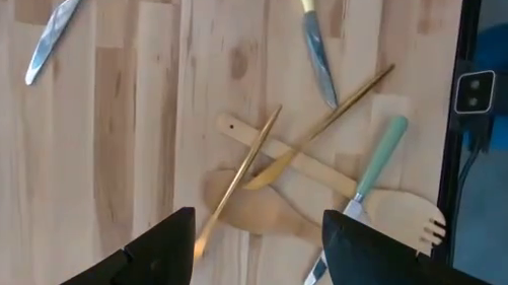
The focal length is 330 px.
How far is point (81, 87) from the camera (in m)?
0.347
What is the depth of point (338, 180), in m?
0.376
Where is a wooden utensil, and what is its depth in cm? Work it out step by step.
Position in the image: (268, 175)
Endpoints: (252, 189), (394, 65)
Size in pixels = sqrt((394 - 252)^2 + (189 - 65)^2) = 189 px
True size ≈ 21.5 cm
Depth = focal length * true size / size in pixels = 330 * 21.5 / 189 = 37.5 cm
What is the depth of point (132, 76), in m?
0.350
